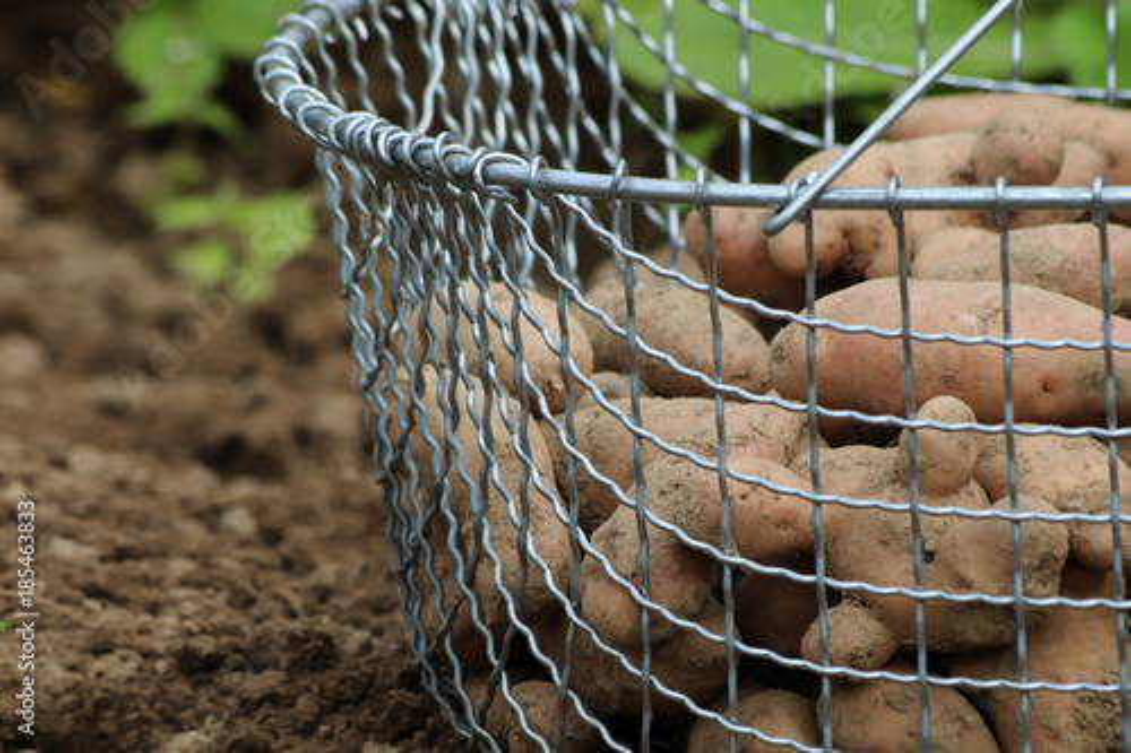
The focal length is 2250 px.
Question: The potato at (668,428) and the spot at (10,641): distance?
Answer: 25.6 cm

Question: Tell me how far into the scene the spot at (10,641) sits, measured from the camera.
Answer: 79.7 cm

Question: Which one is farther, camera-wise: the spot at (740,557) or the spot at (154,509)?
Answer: the spot at (154,509)

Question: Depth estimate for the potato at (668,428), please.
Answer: 71.4 cm

